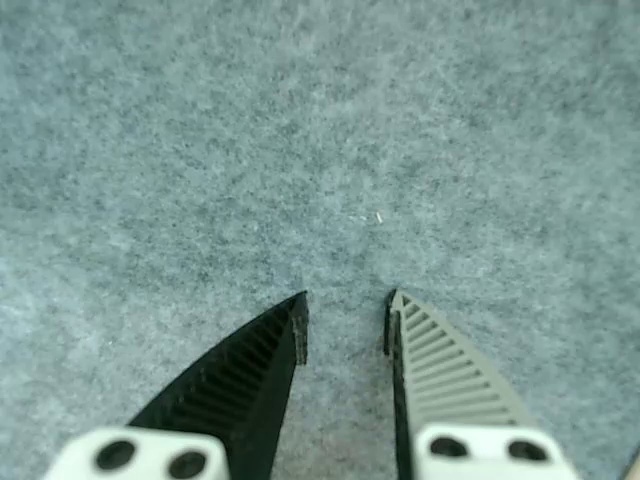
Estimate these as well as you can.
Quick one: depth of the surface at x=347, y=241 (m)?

I'd estimate 0.113 m.

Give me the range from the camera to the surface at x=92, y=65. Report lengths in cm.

The surface at x=92, y=65 sits about 10.4 cm away.

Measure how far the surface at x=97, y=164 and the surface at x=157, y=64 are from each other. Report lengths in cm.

They're about 2.8 cm apart.

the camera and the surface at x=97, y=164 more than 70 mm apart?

yes

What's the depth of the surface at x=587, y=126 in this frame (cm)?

Looks like 10.6 cm.

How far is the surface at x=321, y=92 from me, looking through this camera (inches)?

It's roughly 4.1 in from the lens.

